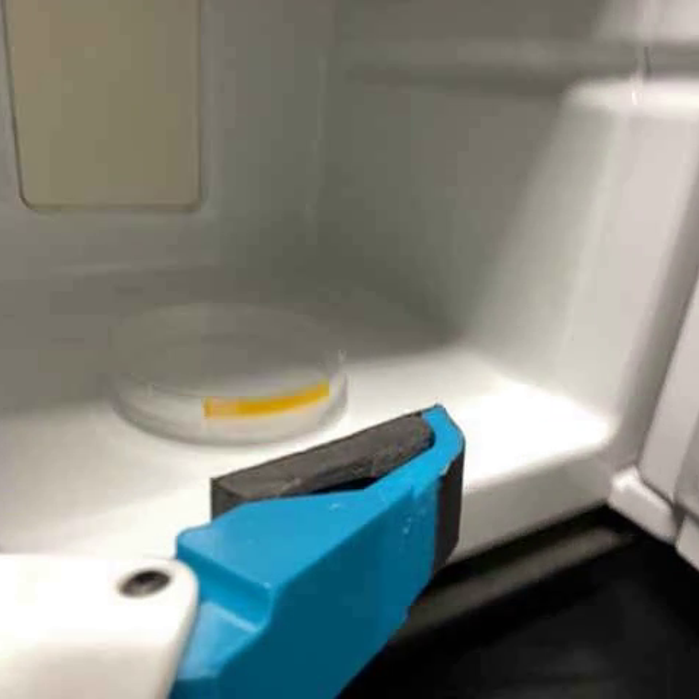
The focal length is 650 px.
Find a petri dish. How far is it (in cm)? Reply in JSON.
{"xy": [204, 372], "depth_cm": 27.5}
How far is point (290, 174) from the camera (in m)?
0.436
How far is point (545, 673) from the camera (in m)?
0.246
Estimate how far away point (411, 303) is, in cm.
37.9
